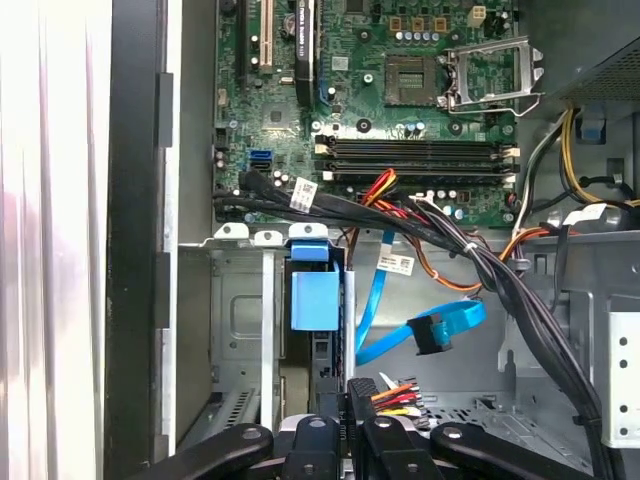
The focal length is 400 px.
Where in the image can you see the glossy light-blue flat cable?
[374,291]

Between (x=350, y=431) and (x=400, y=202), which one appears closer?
(x=350, y=431)

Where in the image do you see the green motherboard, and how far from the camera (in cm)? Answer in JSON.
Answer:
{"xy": [400, 110], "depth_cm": 32.1}

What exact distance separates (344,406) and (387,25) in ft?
0.983

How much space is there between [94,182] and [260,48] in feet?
0.582

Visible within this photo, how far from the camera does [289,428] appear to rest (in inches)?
4.47

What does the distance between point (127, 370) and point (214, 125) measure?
0.708 feet

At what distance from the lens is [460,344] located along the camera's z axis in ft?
1.097

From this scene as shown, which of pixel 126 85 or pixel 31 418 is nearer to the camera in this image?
pixel 126 85

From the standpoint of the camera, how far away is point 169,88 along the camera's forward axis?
0.166m

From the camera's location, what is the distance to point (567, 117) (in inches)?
12.17

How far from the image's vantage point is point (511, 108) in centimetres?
31.0

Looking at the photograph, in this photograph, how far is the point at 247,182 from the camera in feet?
0.898

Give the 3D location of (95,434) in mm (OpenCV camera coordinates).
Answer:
(-187, 160, 330)

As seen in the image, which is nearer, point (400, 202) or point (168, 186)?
point (168, 186)

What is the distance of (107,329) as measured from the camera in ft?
0.519

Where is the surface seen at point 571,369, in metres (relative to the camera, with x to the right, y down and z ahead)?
(0.135, 0.067, 0.209)

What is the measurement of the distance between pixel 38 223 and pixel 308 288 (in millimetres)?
281

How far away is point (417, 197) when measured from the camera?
0.298 metres
